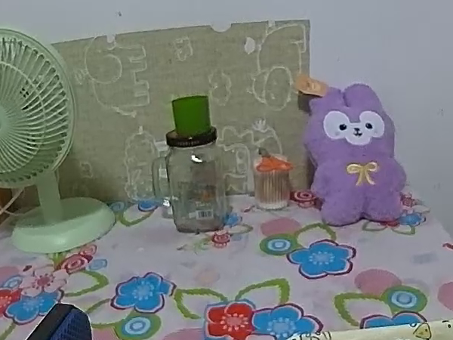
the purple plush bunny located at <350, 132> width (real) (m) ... 0.118
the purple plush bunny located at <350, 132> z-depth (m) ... 0.666
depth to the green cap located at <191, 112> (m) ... 0.613
